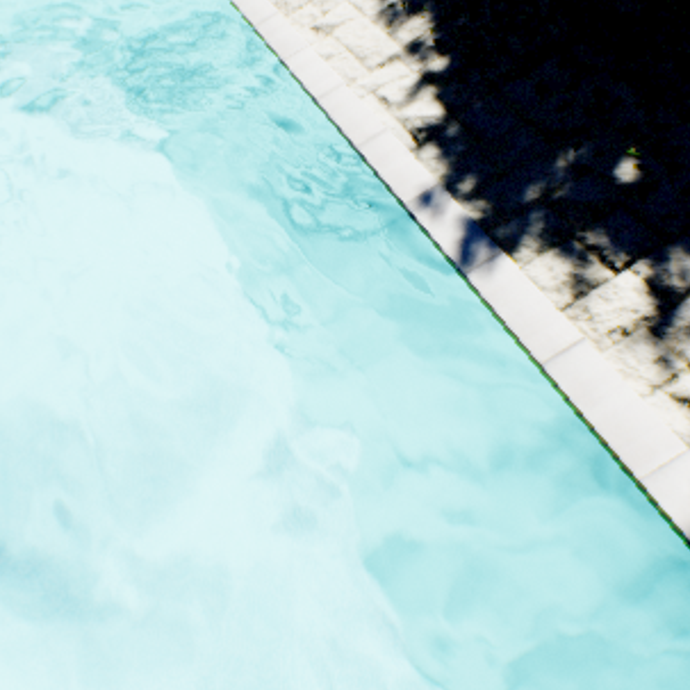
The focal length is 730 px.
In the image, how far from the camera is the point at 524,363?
527 cm

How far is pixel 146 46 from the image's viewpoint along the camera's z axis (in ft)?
44.0

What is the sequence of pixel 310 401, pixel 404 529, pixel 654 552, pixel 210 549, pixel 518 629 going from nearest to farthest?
pixel 654 552 < pixel 518 629 < pixel 404 529 < pixel 210 549 < pixel 310 401

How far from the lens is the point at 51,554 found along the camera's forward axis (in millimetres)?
7821

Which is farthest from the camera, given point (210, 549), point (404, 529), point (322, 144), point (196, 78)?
point (196, 78)

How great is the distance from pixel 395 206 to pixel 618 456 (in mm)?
2959

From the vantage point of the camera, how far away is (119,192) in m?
11.0

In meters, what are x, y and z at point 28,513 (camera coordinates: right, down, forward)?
(-3.51, 1.80, 8.20)

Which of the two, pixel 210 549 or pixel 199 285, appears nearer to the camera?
pixel 210 549

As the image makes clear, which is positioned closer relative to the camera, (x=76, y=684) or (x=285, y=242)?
(x=76, y=684)

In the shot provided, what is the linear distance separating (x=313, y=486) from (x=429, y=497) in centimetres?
113

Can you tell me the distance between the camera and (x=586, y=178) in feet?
17.0

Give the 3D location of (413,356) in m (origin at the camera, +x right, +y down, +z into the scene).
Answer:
(0.68, 0.07, 7.65)

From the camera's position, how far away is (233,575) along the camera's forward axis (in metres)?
7.05

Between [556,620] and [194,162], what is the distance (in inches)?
306

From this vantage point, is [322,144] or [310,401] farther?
[322,144]

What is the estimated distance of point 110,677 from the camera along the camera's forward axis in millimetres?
6928

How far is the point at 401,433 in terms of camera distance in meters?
7.24

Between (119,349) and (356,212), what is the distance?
344cm

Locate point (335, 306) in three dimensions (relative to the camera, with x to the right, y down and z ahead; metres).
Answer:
(-0.12, -0.48, 8.34)

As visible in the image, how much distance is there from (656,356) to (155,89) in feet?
34.7

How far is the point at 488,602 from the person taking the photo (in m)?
6.24

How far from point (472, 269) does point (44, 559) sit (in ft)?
18.3
